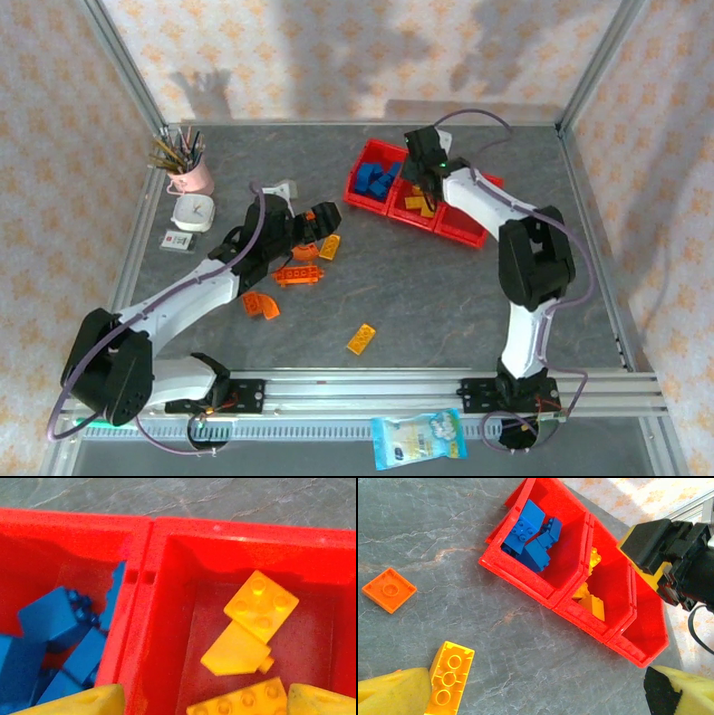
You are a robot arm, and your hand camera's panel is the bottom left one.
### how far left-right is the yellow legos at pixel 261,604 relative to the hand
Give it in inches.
right 1.3

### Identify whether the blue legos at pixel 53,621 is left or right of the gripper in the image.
left

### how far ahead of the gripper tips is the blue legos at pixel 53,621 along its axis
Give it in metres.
0.101

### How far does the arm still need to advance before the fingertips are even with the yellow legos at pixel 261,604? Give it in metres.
0.080

